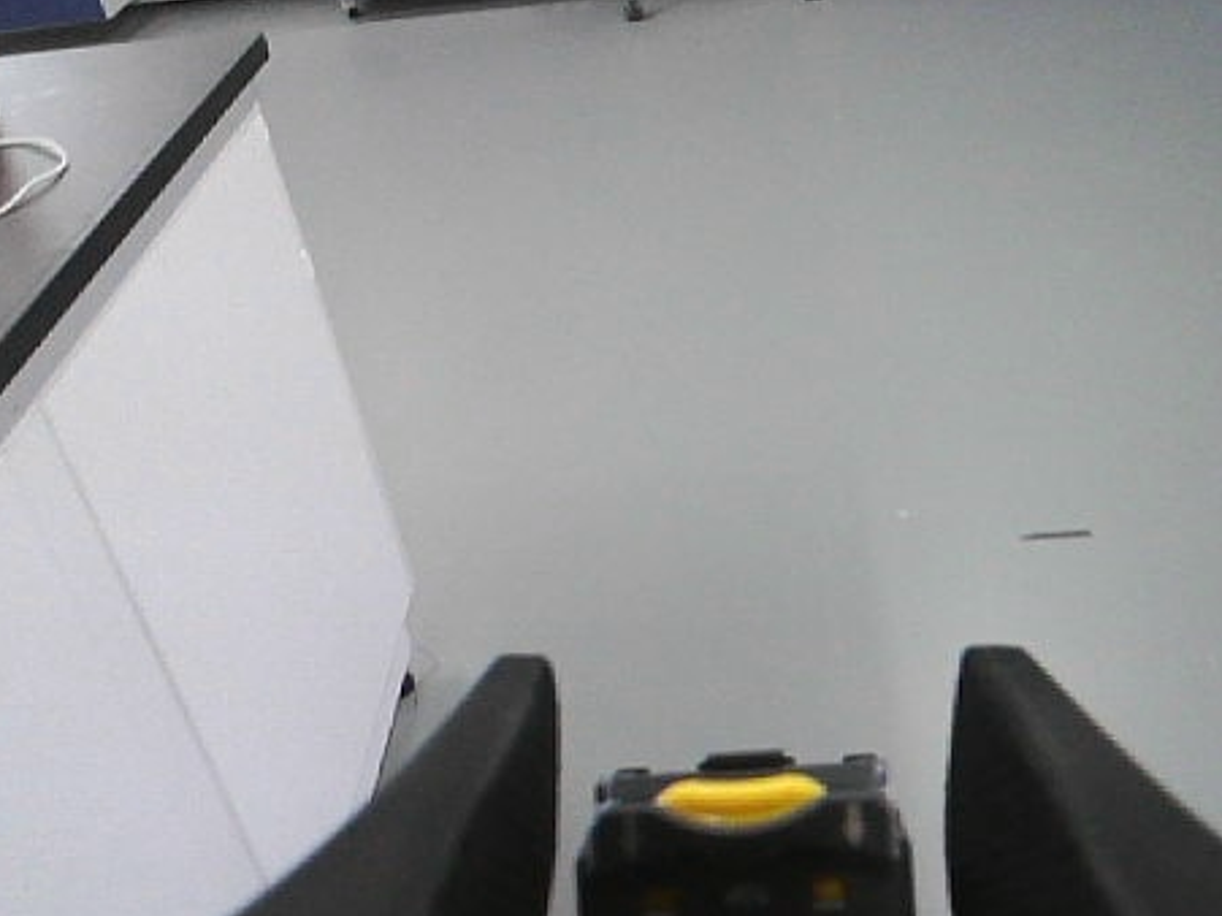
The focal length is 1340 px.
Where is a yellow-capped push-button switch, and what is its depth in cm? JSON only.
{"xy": [716, 803], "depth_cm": 11.3}
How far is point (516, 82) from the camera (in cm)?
333.9
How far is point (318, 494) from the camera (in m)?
1.348
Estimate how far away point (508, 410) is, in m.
2.091
